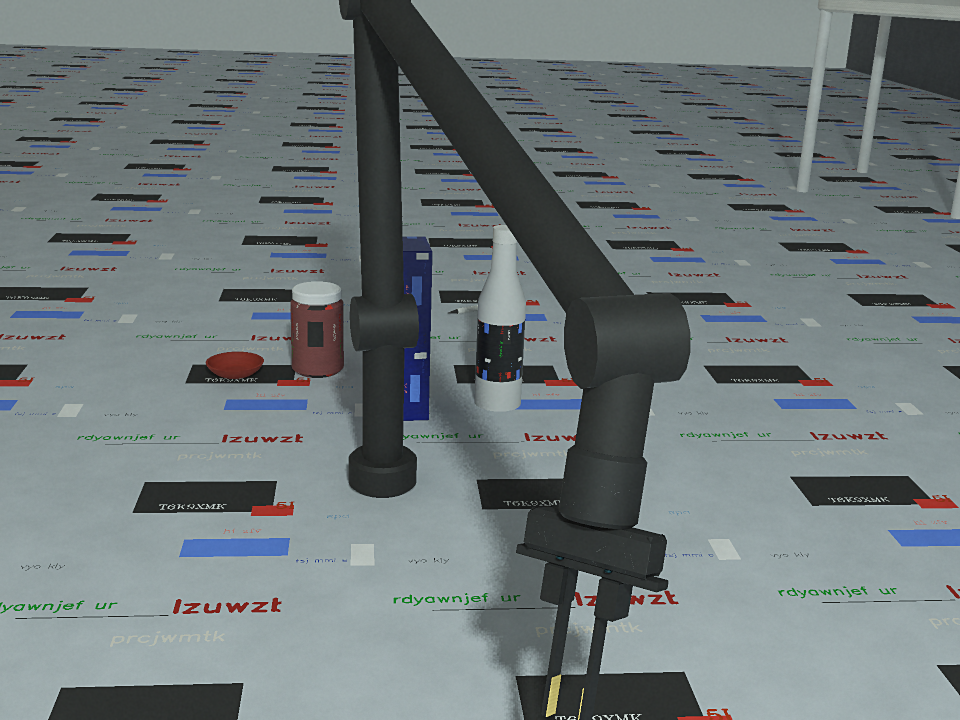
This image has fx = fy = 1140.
Question: i need the depth for the bottle at (500, 329)
Answer: 140 centimetres

Question: I need to know if the bowl at (234, 364) is closer than 200 centimetres to the camera.
Answer: yep

Question: Do you think the surface at (262, 66) or the jar at (317, 329) is closer to the camera?
Answer: the jar at (317, 329)

Question: Tell me how far into the scene the surface at (373, 189) sits, measured from the camera.
Answer: 113 centimetres

Question: How far would I have to move to get from the bowl at (234, 364) to the surface at (262, 66) in a straight line?
Answer: 374 centimetres

Question: Can you tell how far the surface at (479, 374) is from the camera?
Answer: 144 centimetres

